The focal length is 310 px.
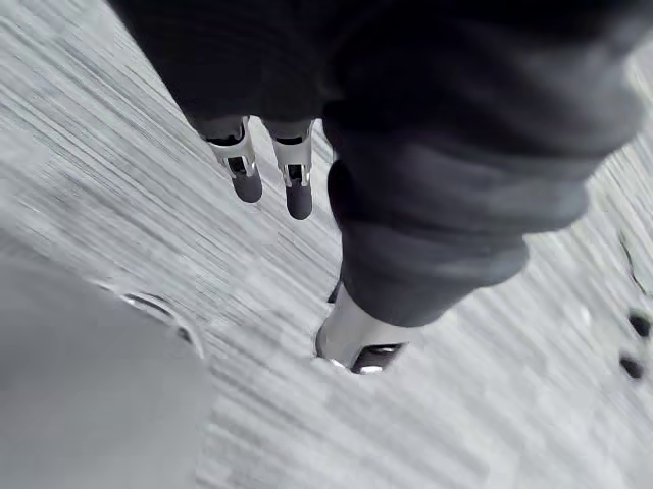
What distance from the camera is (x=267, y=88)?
83mm

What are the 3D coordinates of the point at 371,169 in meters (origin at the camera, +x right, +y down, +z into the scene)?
(0.008, -0.019, 0.067)

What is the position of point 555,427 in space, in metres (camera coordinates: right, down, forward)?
(0.656, 0.513, 0.923)

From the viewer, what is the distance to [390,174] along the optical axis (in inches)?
2.58

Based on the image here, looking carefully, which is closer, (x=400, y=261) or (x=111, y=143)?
(x=400, y=261)

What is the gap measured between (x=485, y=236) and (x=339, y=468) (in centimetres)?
68.0

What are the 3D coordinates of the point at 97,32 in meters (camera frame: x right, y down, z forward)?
(-0.400, -0.375, 0.500)

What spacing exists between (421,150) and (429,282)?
0.037 m

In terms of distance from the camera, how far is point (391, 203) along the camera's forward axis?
0.070 metres

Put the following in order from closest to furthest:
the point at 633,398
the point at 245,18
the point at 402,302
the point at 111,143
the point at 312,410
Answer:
the point at 245,18
the point at 402,302
the point at 111,143
the point at 312,410
the point at 633,398

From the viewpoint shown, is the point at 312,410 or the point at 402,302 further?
the point at 312,410

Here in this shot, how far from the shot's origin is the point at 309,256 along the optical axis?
0.628m

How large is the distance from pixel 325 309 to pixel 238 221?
245 millimetres

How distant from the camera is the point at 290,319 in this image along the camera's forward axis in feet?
1.954

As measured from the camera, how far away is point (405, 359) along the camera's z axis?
27.81 inches

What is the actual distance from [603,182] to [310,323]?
136.7cm

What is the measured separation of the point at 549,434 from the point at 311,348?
0.813m

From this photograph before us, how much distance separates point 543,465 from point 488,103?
1.179m

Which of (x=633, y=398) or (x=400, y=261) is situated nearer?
(x=400, y=261)

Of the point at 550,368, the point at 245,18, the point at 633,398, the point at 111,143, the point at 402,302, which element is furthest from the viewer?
the point at 633,398

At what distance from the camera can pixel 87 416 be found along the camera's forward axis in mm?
198

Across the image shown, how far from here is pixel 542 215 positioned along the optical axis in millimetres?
71

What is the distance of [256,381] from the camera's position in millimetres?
555
